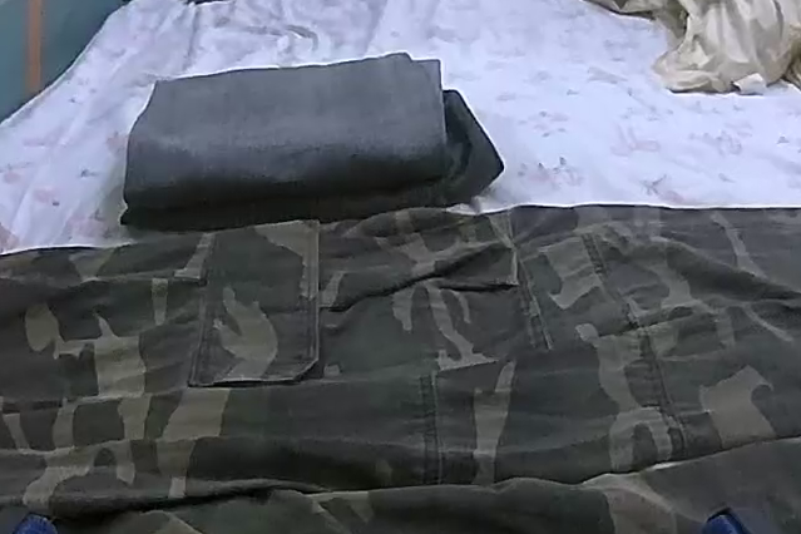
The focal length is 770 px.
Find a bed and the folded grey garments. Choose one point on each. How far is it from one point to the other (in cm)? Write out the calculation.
Bed: at (535, 64), depth ~ 89.1 cm
Folded grey garments: at (297, 146), depth ~ 60.8 cm
Difference in the image plane ~ 30.0 cm
Depth difference = 89.1 - 60.8 = 28.3 cm
Straight-line distance = sqrt(difference in the image plane**2 + depth difference**2) = sqrt(30.0**2 + 28.3**2) = 41.2 cm
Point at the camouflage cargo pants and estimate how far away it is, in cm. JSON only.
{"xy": [410, 465], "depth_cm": 37.2}
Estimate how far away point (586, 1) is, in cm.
121.5
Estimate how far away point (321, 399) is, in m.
0.419
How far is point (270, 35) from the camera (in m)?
1.097
